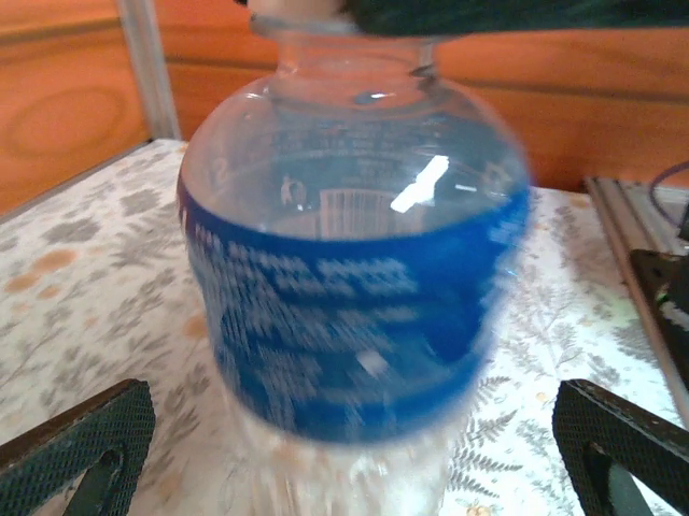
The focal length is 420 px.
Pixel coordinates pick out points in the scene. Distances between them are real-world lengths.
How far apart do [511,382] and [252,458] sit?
0.200 m

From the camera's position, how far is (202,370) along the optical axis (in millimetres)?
328

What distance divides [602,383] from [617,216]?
299 millimetres

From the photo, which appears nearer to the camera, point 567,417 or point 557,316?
point 567,417

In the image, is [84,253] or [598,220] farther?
[598,220]

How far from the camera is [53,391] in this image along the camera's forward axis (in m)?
0.309

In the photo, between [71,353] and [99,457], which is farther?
[71,353]

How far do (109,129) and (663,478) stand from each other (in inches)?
31.63

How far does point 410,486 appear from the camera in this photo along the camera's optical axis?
0.848 feet

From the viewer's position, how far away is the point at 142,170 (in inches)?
24.88

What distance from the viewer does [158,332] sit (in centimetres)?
36.0

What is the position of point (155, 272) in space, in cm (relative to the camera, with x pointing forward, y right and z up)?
(42.8, -19.4, -1.6)

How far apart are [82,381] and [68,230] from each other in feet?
0.814

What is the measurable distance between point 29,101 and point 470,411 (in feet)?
2.164

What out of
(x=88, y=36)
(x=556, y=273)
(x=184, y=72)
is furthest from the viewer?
(x=184, y=72)

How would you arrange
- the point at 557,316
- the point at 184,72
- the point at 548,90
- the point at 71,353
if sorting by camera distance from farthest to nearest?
the point at 184,72 > the point at 548,90 > the point at 557,316 > the point at 71,353

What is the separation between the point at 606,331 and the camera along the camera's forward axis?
0.371m

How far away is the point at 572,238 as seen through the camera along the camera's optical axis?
49.7 cm

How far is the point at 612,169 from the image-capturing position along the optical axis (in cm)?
62.1

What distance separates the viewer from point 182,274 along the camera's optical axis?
0.426 meters

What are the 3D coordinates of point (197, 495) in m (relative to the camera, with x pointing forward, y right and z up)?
(0.251, -0.089, -0.144)

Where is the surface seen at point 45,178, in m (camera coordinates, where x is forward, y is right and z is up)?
(0.600, -0.432, 0.113)

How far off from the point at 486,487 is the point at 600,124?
54.6 centimetres
